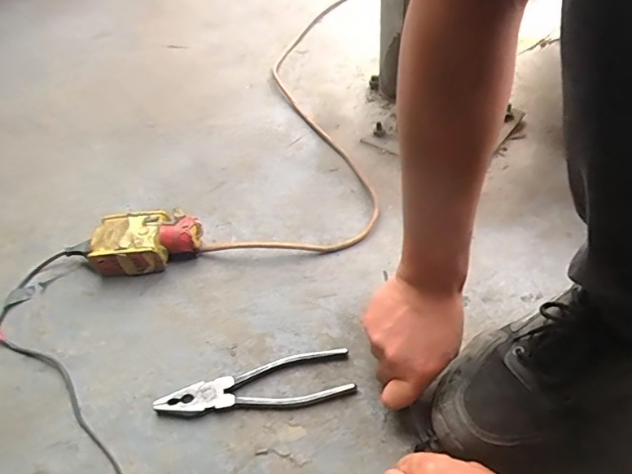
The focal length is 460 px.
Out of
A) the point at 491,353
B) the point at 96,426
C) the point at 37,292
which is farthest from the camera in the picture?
the point at 37,292

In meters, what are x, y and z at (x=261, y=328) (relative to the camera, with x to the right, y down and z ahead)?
(-0.059, 0.099, 0.499)

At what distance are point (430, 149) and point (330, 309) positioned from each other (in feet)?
0.779

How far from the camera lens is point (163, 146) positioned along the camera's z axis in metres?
0.719

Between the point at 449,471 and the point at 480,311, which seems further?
the point at 480,311

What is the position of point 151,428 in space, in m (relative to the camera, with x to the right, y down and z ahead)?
(-0.157, 0.183, 0.441)

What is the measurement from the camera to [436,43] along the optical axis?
0.987 feet

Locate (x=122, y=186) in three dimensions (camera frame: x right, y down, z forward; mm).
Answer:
(-280, -74, 670)

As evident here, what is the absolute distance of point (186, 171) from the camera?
26.76 inches

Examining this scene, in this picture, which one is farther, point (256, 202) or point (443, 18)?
point (256, 202)

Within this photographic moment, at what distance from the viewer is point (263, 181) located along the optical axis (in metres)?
0.654

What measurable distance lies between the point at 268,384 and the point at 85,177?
451mm

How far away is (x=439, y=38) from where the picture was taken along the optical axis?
0.980 feet

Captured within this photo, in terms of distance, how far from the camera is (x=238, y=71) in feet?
2.879

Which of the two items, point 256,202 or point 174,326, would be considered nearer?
point 174,326

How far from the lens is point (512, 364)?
389 mm

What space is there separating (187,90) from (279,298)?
1.665 ft

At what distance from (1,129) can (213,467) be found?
71.7 centimetres

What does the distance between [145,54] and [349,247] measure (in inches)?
28.02

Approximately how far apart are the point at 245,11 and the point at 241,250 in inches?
30.68

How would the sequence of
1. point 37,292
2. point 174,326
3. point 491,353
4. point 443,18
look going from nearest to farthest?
point 443,18 < point 491,353 < point 174,326 < point 37,292

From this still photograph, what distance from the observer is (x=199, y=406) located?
0.438 m

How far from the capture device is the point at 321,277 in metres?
0.534
